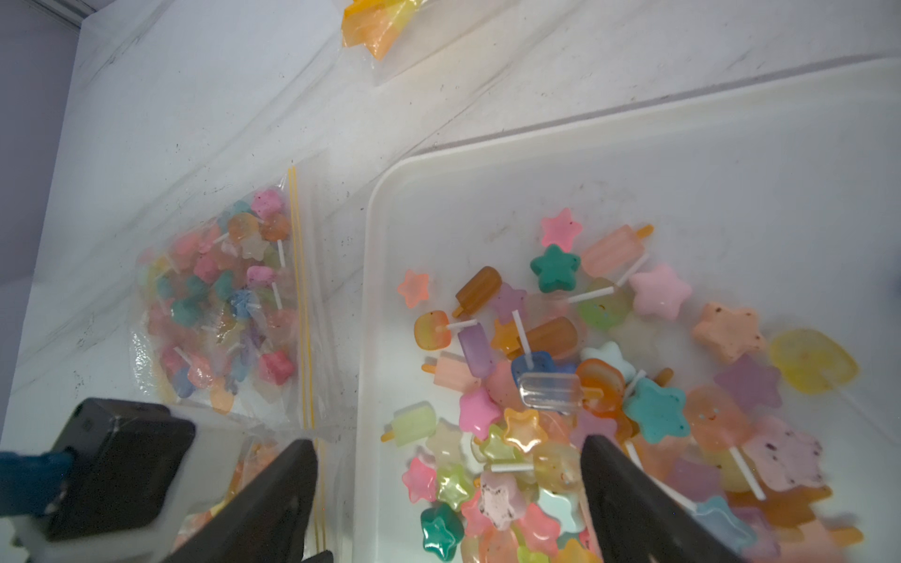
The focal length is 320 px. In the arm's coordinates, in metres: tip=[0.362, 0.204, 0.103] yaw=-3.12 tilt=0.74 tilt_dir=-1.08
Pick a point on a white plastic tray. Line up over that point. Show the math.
White plastic tray: pixel (761, 172)
Going straight down, the gripper lands at: (500, 407)
Gap right in the image ≈ 0.119 m
Gap up in the image ≈ 0.102 m
Image right, in the arm's axes = (cos(yaw), sin(yaw)) = (cos(-3.12), sin(-3.12)) = (-1.000, -0.022)
Image up, in the arm's axes = (-sin(yaw), cos(yaw)) = (0.022, -1.000)
Move = gap right · image right + gap up · image up = 0.119 · (-1.000, -0.022) + 0.102 · (0.022, -1.000) = (-0.117, -0.105) m
New position = tip + move = (0.362, 0.204) + (-0.117, -0.105) = (0.245, 0.099) m
Length of the move = √((-0.117)² + (-0.105)²) = 0.157 m
Lined up before the move (within 0.02 m)? 0.157 ≥ 0.02, so no
